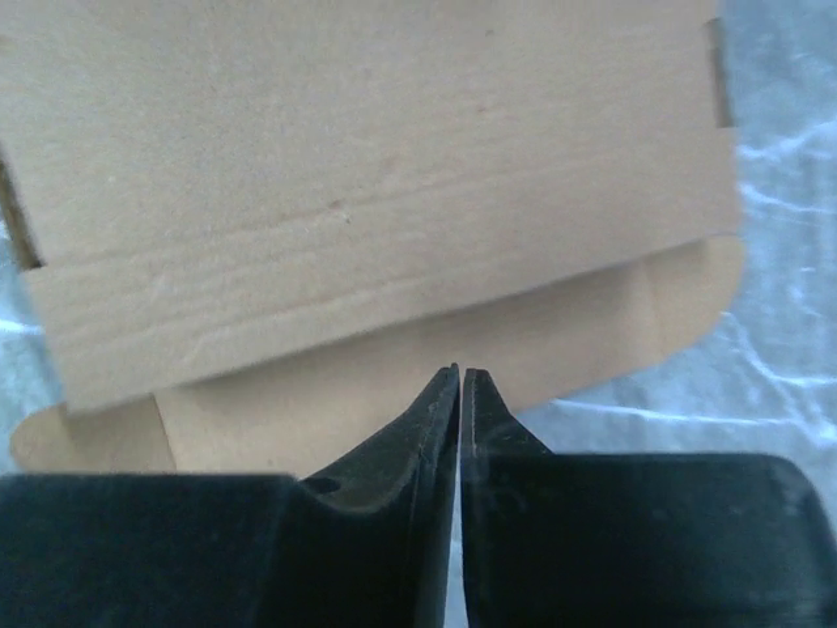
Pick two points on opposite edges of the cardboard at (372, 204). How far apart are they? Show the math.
Actual size ~ 17.6 cm
Edges: (20, 204), (736, 204)
Apparent size = 736 - 20 = 716 px
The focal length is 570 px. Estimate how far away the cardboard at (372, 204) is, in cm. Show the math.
Distance from the camera = focal length * actual size / apparent size = 570 * 17.6 / 716 = 14.0 cm
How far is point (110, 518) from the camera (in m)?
0.032
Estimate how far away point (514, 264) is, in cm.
14.8
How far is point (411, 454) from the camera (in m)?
0.087
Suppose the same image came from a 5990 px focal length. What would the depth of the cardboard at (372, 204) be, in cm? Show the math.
Distance from the camera = focal length * actual size / apparent size = 5990 * 17.6 / 716 = 147.2 cm
